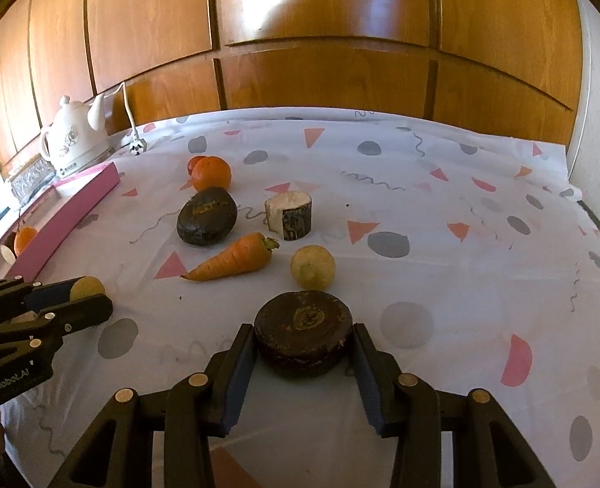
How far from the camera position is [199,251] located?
171mm

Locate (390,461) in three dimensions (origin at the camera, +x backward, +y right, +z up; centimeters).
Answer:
(-6.9, 3.5, -8.4)

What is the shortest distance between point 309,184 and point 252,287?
0.13m

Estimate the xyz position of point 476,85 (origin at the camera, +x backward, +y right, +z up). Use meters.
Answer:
(-0.314, 0.315, 0.293)

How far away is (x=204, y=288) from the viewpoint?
145 mm

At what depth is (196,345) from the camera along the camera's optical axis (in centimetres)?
11.4

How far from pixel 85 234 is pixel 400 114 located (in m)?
0.50

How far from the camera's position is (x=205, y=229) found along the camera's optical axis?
166 mm

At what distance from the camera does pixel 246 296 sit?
0.14m

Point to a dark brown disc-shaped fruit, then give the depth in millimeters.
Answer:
[303, 338], 97 millimeters

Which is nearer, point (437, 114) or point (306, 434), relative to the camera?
point (306, 434)

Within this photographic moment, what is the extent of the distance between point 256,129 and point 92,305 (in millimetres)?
278

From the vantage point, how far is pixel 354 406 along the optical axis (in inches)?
3.55

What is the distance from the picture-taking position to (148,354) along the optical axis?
10.8 cm

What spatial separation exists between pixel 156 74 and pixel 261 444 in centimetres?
61.9

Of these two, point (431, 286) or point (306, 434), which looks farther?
point (431, 286)

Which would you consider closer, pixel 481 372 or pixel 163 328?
pixel 481 372

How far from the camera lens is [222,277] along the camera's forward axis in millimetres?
152
